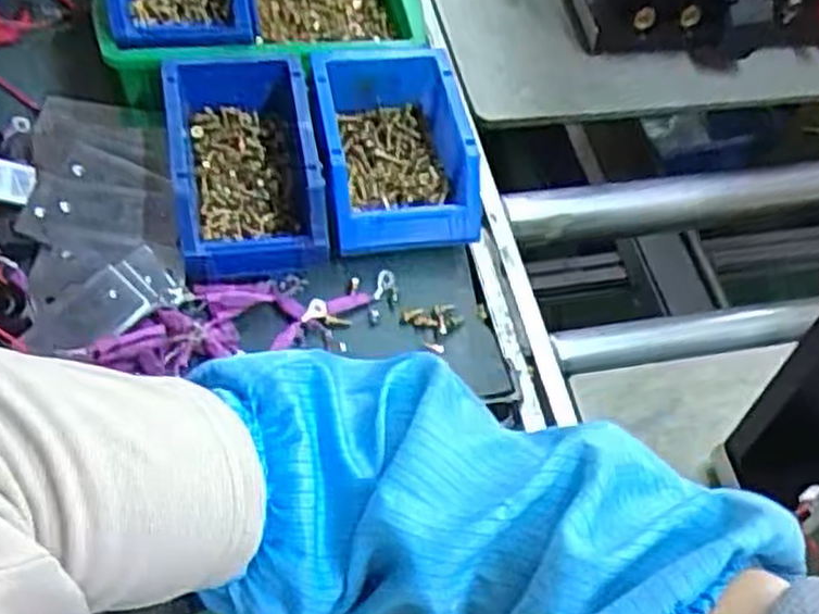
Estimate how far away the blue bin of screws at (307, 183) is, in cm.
63.2
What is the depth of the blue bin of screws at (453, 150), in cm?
65.7
